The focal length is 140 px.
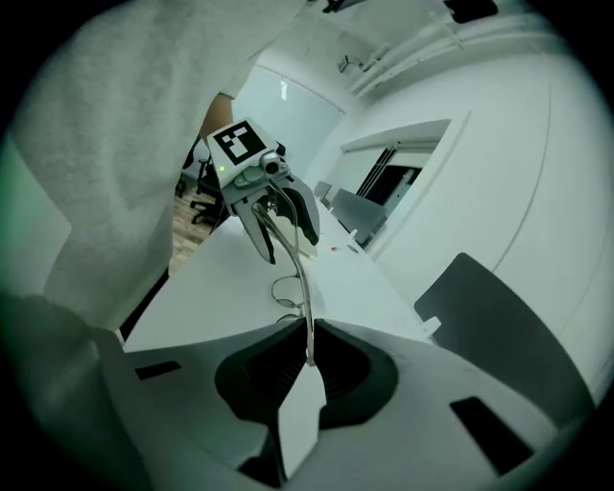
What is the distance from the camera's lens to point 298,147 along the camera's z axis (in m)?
2.266

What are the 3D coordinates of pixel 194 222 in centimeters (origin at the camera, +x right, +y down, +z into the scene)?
(-121.1, -25.9, 129.0)

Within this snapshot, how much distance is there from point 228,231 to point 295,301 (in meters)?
0.186

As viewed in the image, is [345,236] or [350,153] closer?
[345,236]

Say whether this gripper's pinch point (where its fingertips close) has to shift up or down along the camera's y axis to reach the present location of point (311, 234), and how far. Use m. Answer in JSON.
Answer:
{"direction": "up", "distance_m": 0.071}

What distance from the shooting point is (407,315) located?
0.367m

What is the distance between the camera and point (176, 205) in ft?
4.382

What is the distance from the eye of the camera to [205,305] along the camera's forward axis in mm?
133

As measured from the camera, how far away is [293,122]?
203.1cm

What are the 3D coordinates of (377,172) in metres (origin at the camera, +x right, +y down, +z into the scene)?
(0.731, -0.797, 1.374)

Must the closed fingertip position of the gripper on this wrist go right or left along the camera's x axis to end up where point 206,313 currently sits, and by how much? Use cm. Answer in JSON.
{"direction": "left", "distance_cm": 10.1}

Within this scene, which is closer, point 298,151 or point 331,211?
point 331,211

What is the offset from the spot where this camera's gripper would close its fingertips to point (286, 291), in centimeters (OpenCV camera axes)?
(-2.9, 1.7, 11.5)

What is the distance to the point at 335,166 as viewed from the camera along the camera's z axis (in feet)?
8.228

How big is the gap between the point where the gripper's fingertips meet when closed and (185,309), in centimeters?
12.0

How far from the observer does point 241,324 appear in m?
0.140

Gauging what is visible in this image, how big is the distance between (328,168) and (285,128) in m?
1.055

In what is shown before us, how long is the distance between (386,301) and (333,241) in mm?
312

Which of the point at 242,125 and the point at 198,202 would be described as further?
the point at 198,202

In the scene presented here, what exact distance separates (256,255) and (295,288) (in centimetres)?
9.2

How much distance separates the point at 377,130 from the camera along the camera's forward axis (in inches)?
53.68

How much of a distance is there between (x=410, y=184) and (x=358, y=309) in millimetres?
1244

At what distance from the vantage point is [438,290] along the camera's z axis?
0.336 metres

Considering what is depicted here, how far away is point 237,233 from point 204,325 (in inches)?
7.72

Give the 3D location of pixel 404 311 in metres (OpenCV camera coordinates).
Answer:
(0.295, 0.201, 0.383)

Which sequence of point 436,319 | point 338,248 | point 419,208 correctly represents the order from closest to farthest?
1. point 436,319
2. point 338,248
3. point 419,208

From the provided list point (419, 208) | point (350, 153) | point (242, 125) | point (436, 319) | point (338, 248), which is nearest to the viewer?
point (242, 125)
